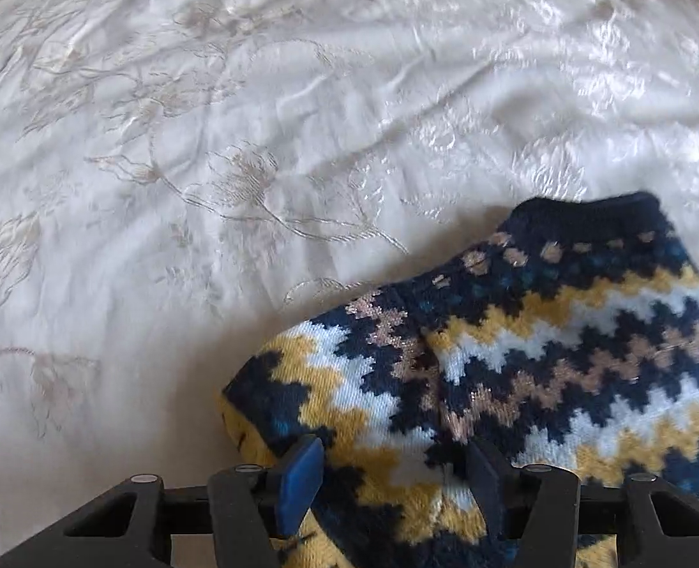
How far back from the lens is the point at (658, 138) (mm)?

about 292 mm

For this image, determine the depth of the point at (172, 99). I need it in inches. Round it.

about 11 in

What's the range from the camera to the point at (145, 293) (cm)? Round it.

about 20 cm

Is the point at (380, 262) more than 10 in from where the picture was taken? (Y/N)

N

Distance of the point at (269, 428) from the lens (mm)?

about 151 mm

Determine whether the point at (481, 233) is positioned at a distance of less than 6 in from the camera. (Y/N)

N

